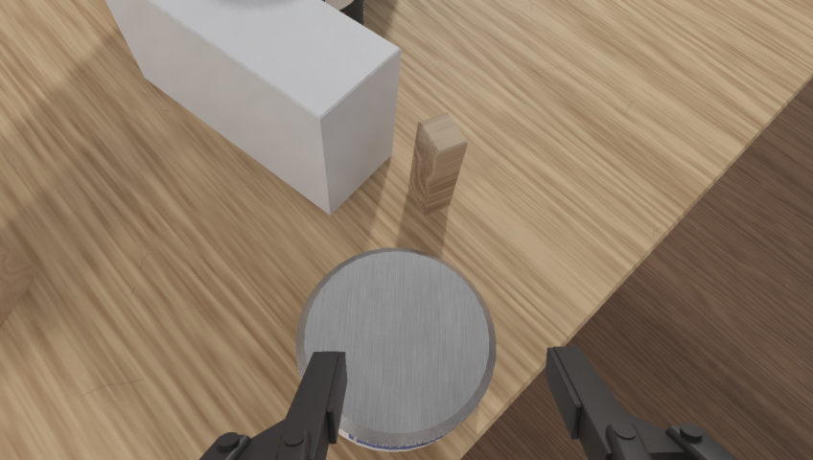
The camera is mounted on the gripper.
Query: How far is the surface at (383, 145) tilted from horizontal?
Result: 90°
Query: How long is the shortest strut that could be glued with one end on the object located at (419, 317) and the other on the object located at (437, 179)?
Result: 3.6 centimeters
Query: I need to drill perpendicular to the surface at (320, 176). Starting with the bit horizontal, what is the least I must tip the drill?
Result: 0°
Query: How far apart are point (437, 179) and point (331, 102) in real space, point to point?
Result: 6.8 centimeters
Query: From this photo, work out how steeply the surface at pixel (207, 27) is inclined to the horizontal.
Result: 0°
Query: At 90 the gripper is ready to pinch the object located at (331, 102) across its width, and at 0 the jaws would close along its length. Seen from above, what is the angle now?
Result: 39°
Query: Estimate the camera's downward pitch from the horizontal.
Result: 62°
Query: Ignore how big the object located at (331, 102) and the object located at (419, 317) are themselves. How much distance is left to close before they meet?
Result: 4.1 centimeters
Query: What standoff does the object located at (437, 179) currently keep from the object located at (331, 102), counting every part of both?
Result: 2.1 centimeters
